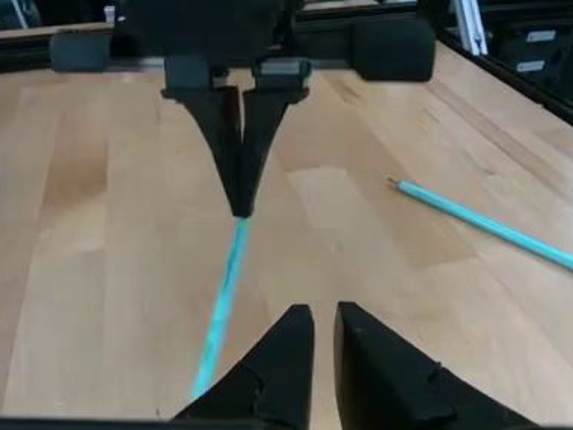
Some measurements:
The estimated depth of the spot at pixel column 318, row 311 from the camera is 28 centimetres.
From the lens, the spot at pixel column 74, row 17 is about 90 centimetres away.
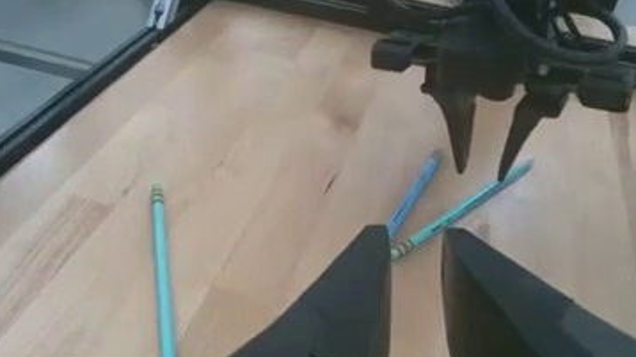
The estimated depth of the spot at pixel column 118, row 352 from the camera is 33 centimetres.
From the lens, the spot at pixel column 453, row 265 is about 9 centimetres away.
